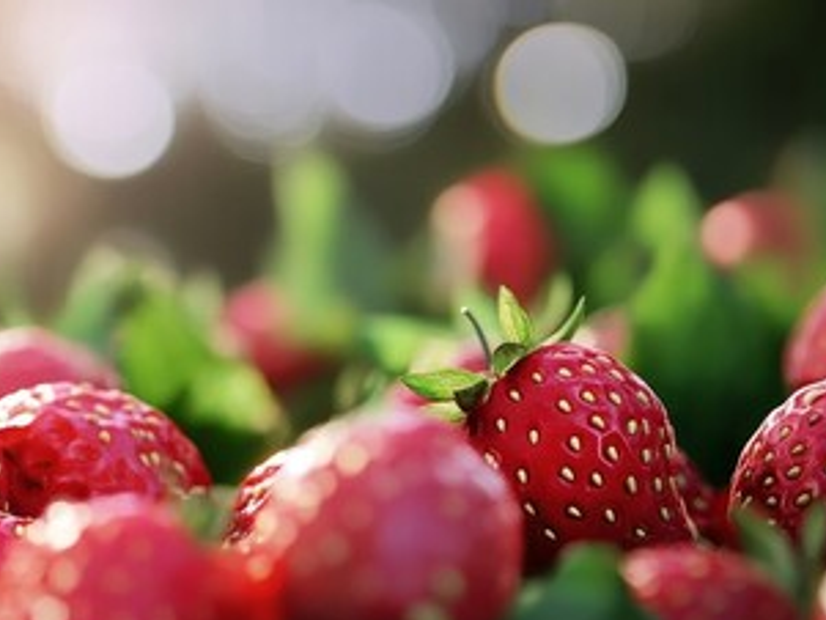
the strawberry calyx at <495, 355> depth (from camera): 0.378 m
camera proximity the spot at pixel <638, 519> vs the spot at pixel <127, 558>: the spot at pixel <127, 558>
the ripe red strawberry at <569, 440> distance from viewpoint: 0.368 m
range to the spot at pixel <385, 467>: 0.317 m
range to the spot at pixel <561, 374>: 0.373 m
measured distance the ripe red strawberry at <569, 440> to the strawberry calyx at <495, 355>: 0.016 m
